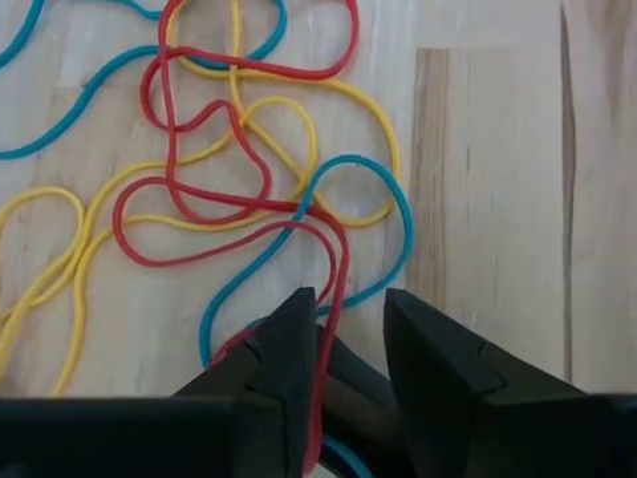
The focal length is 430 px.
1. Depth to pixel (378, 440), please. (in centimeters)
I'd estimate 11.4 centimeters.
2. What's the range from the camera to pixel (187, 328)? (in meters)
About 0.135 meters.
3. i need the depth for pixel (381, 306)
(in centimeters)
Close to 12.6 centimeters.
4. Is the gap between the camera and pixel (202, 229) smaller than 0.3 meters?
yes
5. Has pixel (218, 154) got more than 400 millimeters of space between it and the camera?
no
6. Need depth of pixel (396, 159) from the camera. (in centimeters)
Estimated at 13.3 centimeters.
